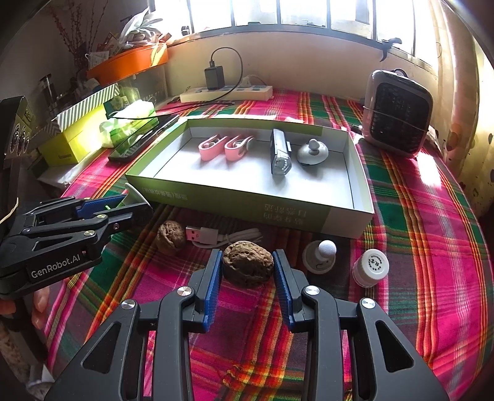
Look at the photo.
Q: With axes x forward, y right, z up, give the vector in centimetres that goes from the camera to the small heater.
A: (18.8, 21.6, 14.8)
Q: In centimetres, what is the displacement from the camera's optical center to the walnut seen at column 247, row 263? Use the axes x forward, y right, z up.
A: (10.1, 0.1, -3.1)
